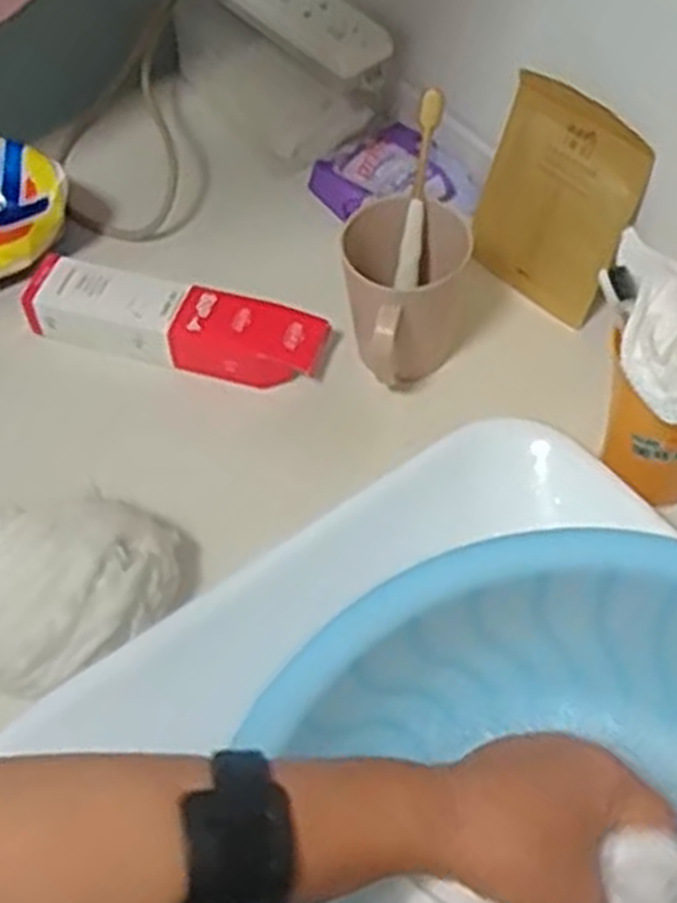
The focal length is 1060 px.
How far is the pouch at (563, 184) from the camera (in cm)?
74.7
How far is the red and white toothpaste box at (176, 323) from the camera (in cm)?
75.6
